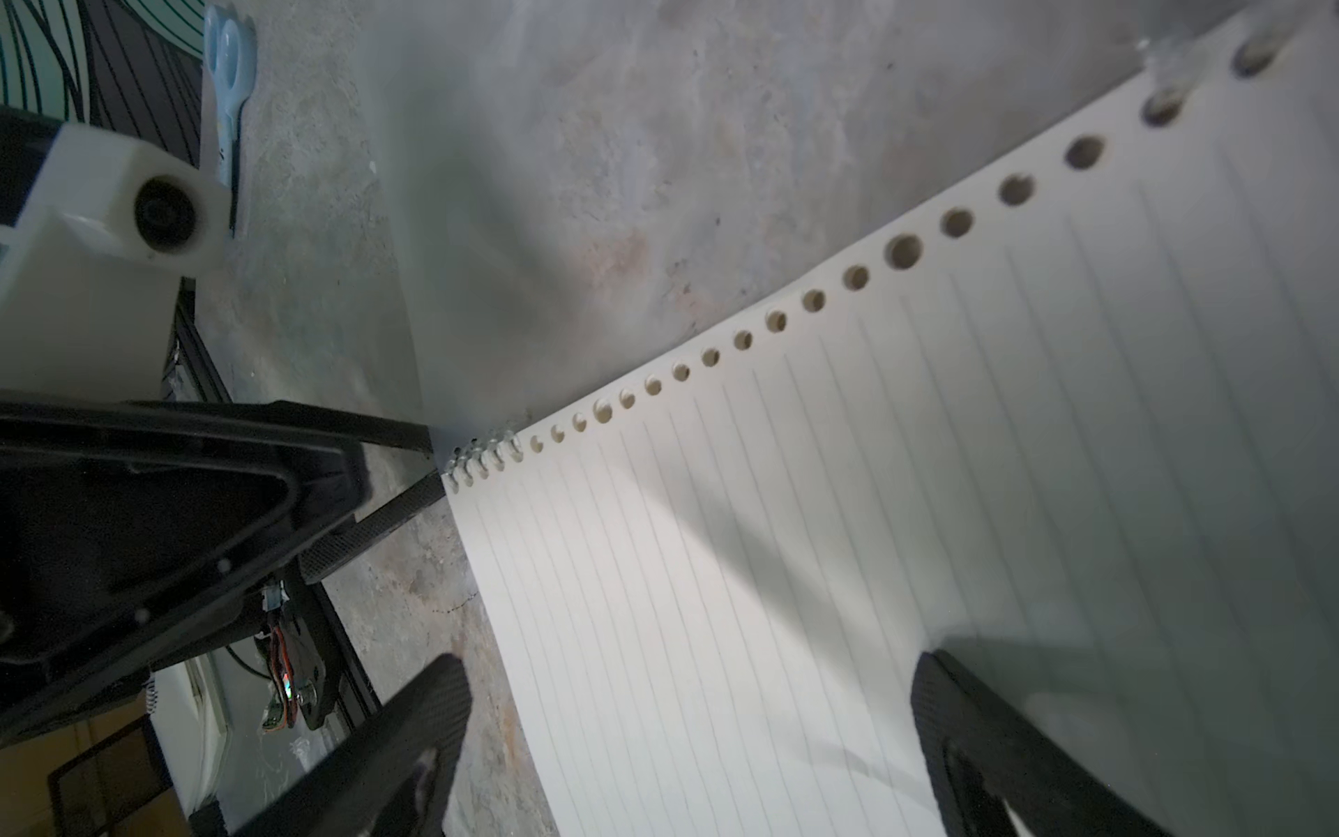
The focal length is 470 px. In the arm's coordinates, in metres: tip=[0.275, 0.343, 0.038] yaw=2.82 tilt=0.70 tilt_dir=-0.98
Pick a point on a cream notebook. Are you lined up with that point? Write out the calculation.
Cream notebook: at (997, 448)
Spot straight below the gripper: (752, 615)
Error right in the image ≈ 0.050 m
Error up in the image ≈ 0.045 m
Image right, in the arm's axes = (cos(yaw), sin(yaw)) = (cos(2.82), sin(2.82)) = (-0.949, 0.316)
Image up, in the arm's axes = (-sin(yaw), cos(yaw)) = (-0.316, -0.949)
Move = error right × image right + error up × image up = 0.050 × (-0.949, 0.316) + 0.045 × (-0.316, -0.949) = (-0.062, -0.027) m
Target = tip + move = (0.275, 0.343) + (-0.062, -0.027) = (0.213, 0.316) m
Length of the move = √((-0.062)² + (-0.027)²) = 0.068 m
Lined up (within 0.02 m)? 0.068 ≥ 0.02, so no
